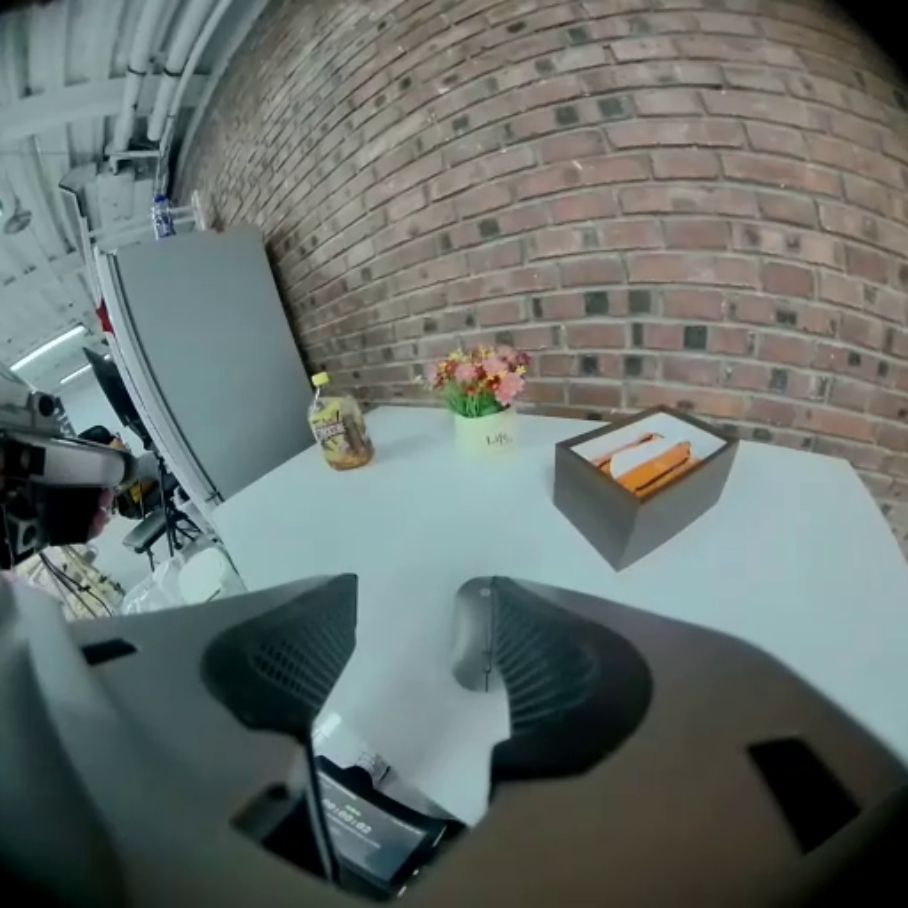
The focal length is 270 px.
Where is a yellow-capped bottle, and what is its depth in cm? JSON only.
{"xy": [334, 414], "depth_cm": 49.5}
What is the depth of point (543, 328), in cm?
49.3
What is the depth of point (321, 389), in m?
0.50
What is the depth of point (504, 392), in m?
0.38
